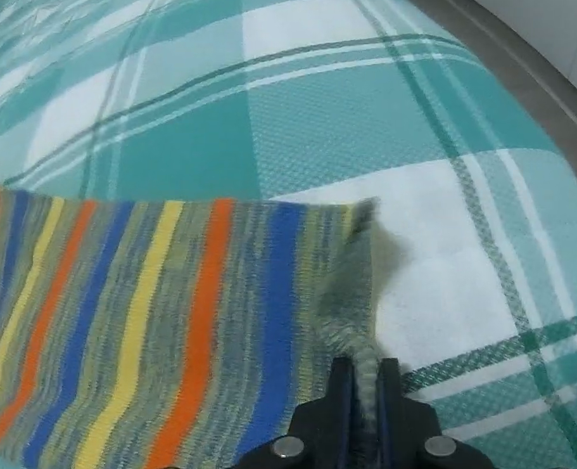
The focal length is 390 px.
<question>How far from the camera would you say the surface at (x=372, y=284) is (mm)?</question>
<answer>123 mm</answer>
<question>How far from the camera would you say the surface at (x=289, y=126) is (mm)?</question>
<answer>169 mm</answer>
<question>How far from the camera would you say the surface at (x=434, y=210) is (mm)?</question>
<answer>133 mm</answer>
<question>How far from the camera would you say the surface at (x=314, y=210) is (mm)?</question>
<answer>143 mm</answer>
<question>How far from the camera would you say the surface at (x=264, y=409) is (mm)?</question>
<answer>110 mm</answer>
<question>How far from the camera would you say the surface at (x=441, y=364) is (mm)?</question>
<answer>105 mm</answer>
